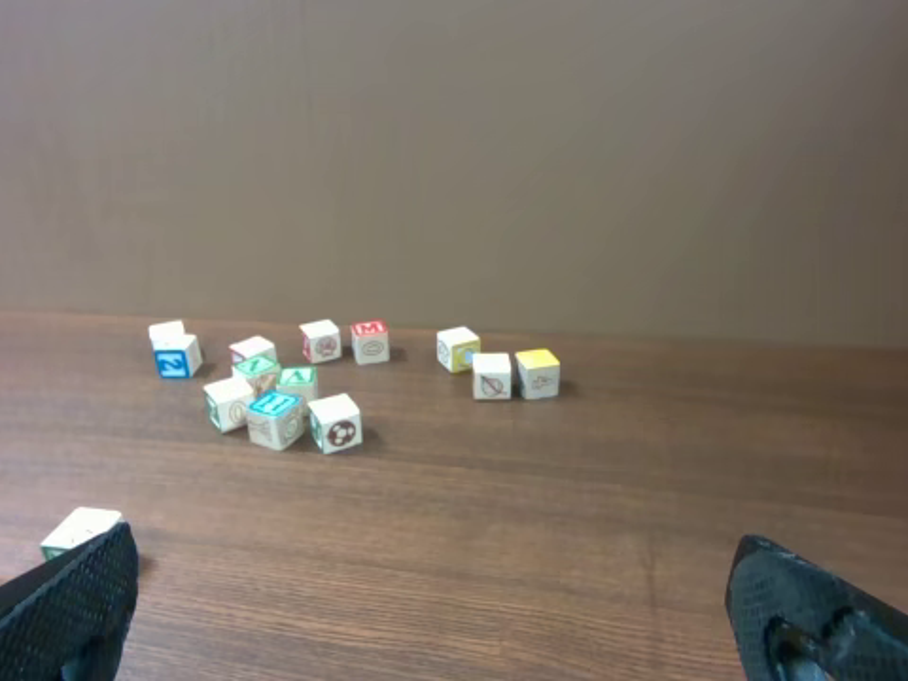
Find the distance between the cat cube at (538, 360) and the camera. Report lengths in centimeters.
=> The camera is 50.8cm from the cat cube at (538, 360).
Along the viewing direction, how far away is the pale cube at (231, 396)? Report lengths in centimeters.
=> Estimated at 46.8cm.
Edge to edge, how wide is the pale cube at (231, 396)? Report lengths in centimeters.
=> 3.6cm wide.
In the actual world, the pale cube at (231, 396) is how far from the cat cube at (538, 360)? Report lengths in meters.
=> It's about 0.245m.
